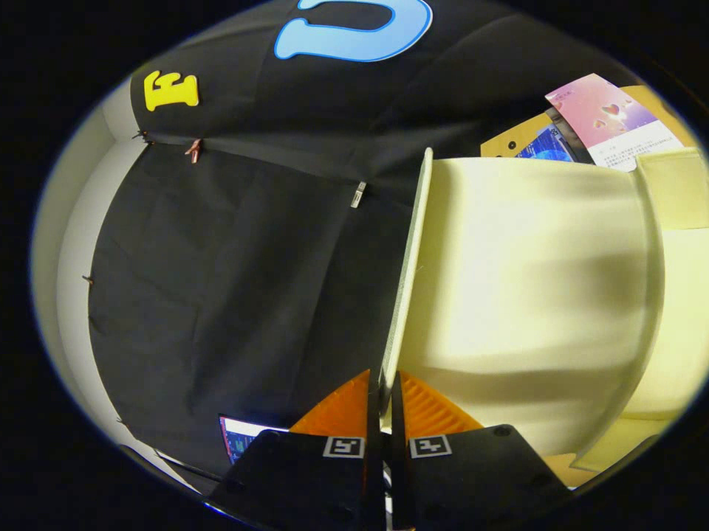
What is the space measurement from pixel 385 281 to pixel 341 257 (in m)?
0.18

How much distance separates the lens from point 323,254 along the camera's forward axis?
2.621ft

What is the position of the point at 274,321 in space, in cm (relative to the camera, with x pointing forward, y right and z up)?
(72.7, -26.0, -19.9)

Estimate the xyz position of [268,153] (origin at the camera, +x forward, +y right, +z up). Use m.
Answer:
(0.763, -0.328, 0.468)

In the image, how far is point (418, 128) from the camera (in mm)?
595

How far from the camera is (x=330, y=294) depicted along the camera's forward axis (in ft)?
2.58

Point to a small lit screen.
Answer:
[238, 436]

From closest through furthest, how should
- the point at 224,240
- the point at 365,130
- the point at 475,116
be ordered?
1. the point at 475,116
2. the point at 365,130
3. the point at 224,240

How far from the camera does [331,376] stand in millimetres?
745

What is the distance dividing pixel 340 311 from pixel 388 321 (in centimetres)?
17.0

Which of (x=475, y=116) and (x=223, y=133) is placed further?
(x=223, y=133)

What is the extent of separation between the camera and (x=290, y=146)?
748mm

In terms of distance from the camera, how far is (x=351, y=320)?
790 mm

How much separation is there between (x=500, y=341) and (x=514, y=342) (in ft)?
0.04

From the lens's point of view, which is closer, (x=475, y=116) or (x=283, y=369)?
(x=475, y=116)

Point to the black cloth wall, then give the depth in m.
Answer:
(225, 280), 0.702 m

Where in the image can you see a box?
(690, 243)

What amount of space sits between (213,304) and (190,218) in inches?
13.59

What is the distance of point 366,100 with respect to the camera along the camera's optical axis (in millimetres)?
511

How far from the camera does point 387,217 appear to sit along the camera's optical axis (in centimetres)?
87.0

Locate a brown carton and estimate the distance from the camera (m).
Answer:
[509, 141], 0.437 m
